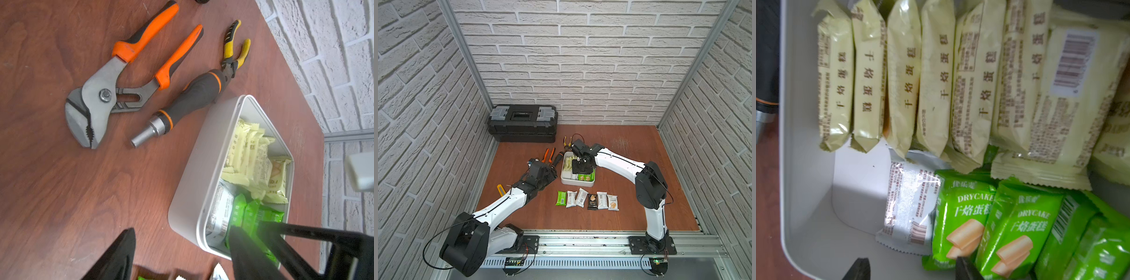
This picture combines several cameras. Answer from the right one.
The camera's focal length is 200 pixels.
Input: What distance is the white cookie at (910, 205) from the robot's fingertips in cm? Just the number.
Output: 6.7
